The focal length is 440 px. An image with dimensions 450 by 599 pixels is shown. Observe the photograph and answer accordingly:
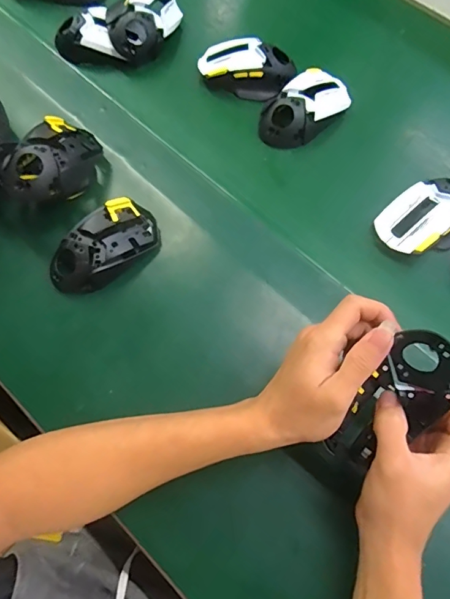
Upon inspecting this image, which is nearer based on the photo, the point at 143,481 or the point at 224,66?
the point at 143,481

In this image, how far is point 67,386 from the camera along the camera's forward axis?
1.405 ft

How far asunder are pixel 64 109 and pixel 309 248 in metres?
0.341

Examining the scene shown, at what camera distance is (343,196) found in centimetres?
48.6

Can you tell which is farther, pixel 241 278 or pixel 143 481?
pixel 241 278

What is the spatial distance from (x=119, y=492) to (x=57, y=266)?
229mm

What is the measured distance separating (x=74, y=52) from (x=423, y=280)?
19.99 inches

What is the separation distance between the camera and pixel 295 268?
0.457 meters

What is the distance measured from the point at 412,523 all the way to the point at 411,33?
1.931 feet

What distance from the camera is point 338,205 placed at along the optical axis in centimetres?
48.2

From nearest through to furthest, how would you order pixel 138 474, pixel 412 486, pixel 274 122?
pixel 412 486 < pixel 138 474 < pixel 274 122

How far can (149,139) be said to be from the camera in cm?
51.3

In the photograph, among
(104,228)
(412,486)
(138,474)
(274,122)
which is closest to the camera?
(412,486)

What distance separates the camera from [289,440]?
32.8 cm

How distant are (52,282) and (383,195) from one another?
0.369m

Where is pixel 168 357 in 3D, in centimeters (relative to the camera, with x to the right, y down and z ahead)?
(-5.6, 5.7, 42.9)

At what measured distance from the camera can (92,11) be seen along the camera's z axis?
0.541 metres

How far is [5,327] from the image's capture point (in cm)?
45.3

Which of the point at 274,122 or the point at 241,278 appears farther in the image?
the point at 274,122

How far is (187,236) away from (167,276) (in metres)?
0.049

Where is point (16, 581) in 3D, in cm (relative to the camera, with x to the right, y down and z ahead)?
(-20.4, 27.7, 43.0)

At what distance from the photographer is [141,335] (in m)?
0.437

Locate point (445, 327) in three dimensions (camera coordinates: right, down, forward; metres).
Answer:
(0.223, 0.029, 0.442)
